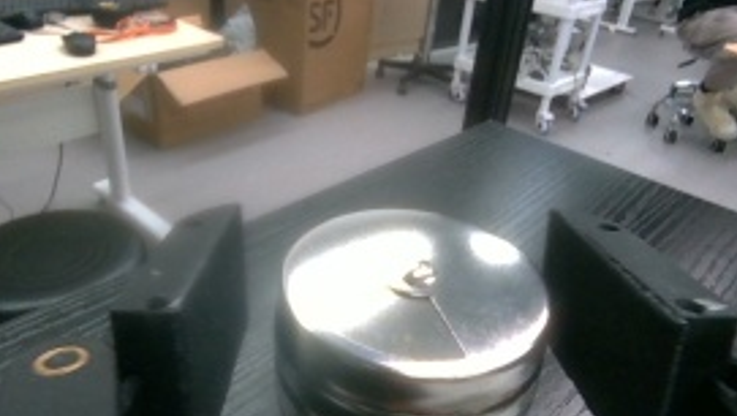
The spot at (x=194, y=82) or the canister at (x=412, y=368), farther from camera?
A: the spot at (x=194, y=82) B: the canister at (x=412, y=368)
A
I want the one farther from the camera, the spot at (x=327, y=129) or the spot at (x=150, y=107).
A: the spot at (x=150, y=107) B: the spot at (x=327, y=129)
B
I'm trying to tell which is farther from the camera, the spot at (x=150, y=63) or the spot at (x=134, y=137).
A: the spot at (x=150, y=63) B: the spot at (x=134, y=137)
B
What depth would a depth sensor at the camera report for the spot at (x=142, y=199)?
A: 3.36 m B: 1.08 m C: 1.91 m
C
